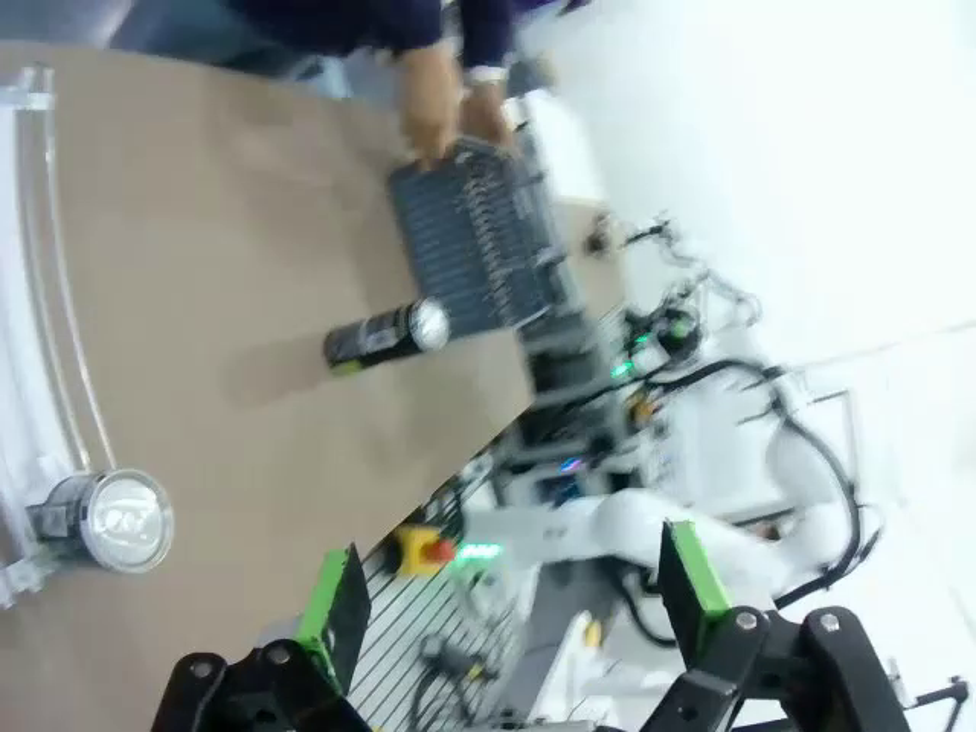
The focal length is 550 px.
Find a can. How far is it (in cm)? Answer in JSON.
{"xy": [412, 328], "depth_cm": 57.4}
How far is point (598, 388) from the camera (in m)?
2.721
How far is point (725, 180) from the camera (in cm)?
374.7
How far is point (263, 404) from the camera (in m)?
0.523
